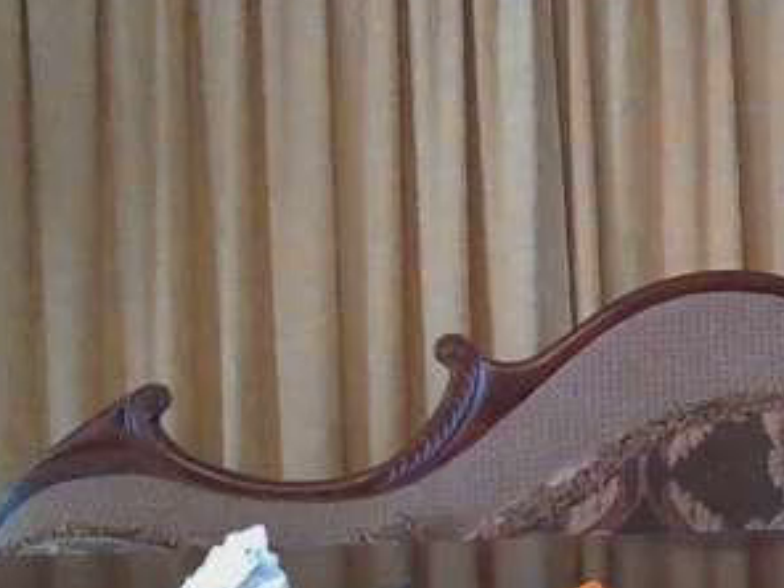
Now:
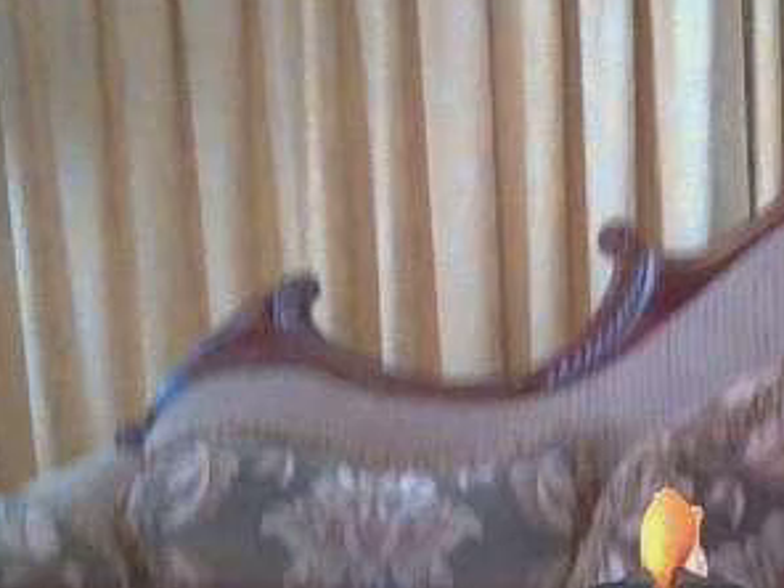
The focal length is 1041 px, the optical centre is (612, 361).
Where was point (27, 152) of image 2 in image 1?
out of view
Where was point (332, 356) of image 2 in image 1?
[183, 460]
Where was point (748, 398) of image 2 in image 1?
[569, 480]
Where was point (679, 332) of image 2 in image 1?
[508, 431]
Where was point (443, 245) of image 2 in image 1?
[288, 367]
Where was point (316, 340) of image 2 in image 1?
[167, 445]
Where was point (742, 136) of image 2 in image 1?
[565, 268]
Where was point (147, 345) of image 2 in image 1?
out of view
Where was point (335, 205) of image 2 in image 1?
[182, 330]
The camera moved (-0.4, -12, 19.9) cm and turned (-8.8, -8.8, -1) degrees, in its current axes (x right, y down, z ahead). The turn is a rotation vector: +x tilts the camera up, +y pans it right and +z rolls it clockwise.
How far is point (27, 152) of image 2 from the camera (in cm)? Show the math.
Match in image 1: out of view, so can't triangulate
Depth by eye ≈ 232.1 cm
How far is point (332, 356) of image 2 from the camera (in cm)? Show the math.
Match in image 1: (183, 460)
Lens distortion: small
Corrected for the turn = (183, 460) rotated by (8.8, 8.8, 1) degrees = (361, 293)
Shift in y = 293 - 356 = -63 px
Pixels from centre = 293 - 361 = -68 px
Depth = (focal length × move down - pixels from centre × move ahead) / shift = (1041 × (-12) - (-68) × 19.9) / (-63) = (-12492 - (-1353.2)) / (-63) = -11138.8 / (-63) = 176.8 cm
